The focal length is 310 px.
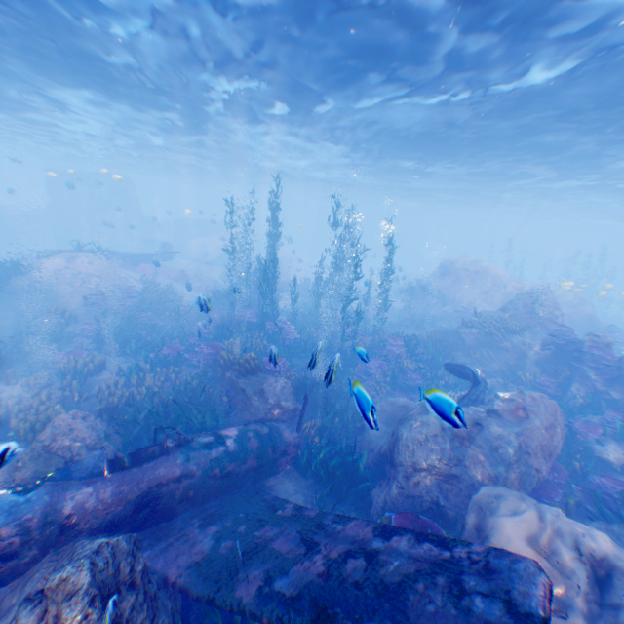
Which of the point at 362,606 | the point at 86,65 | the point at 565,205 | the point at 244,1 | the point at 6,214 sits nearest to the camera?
the point at 362,606

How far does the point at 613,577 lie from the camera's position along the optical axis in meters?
4.80

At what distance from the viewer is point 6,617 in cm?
406

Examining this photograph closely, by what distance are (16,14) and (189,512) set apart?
1741 cm

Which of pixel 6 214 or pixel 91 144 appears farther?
pixel 6 214

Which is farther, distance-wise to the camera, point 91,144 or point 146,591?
point 91,144

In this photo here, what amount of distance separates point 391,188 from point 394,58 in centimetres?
2894

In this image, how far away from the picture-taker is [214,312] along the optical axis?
18.2 m

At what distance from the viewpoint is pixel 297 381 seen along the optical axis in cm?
1313

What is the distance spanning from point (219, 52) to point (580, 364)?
18.8 meters

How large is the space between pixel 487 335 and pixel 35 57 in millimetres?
25309

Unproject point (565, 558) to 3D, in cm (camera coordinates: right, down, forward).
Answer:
(396, 384, 486)

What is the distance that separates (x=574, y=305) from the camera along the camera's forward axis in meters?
21.5

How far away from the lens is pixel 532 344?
46.6ft

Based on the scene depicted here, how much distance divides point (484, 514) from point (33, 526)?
7.37 m

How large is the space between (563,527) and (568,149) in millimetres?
22394

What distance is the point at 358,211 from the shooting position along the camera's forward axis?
244 feet

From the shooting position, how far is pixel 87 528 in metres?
5.18

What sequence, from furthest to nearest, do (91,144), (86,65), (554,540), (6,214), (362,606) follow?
1. (6,214)
2. (91,144)
3. (86,65)
4. (554,540)
5. (362,606)

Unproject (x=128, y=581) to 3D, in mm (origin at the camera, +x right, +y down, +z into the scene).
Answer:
(-2285, 3352, 3879)

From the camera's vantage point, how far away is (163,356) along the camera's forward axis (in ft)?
41.7

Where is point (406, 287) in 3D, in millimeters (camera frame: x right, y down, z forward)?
(10762, -2844, 35688)
